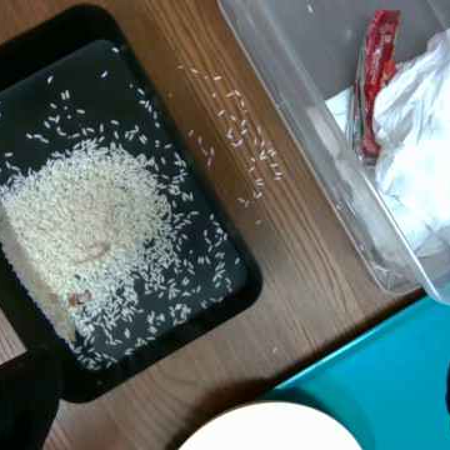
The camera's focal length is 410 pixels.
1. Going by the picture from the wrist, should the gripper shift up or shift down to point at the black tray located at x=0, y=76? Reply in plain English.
The gripper should go up.
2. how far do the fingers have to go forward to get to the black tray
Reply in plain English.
0.281 m forward.
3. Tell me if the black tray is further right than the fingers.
no
